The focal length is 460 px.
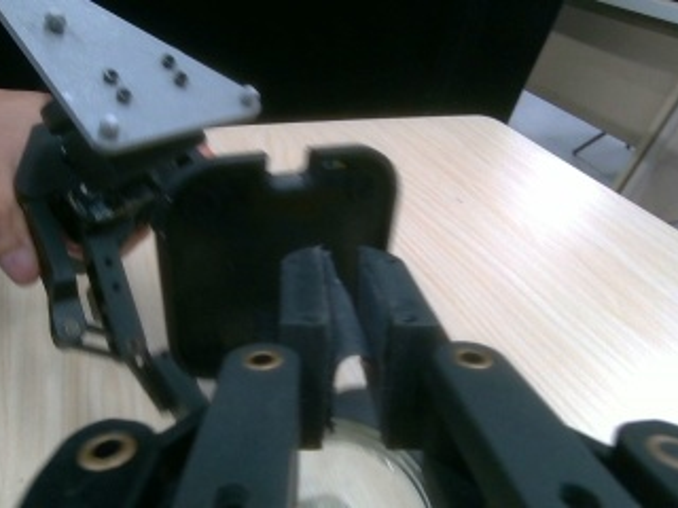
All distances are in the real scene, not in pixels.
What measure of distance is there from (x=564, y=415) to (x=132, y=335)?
244 millimetres

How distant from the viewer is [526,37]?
1.23 metres

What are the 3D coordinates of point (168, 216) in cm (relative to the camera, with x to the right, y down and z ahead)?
(-4.4, -1.0, 11.4)

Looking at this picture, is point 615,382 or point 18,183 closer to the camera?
point 18,183

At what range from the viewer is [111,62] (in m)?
0.14

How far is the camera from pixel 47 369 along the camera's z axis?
9.18 inches

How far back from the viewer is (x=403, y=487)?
0.23 m

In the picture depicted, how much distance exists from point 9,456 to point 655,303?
1.452 ft

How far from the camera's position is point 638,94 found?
148.6 centimetres

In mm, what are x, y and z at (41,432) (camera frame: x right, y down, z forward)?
(-143, 86, 208)

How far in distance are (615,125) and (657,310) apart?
4.662 ft

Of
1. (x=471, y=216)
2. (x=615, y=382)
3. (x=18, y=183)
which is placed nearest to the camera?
(x=18, y=183)

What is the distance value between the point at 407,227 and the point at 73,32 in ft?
1.00

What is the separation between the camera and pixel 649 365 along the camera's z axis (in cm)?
32.7

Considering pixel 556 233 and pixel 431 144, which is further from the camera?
pixel 431 144

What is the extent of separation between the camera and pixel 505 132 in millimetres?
610

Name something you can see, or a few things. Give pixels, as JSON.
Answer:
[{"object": "upright lid", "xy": [272, 255]}]

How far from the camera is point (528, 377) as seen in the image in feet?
0.97
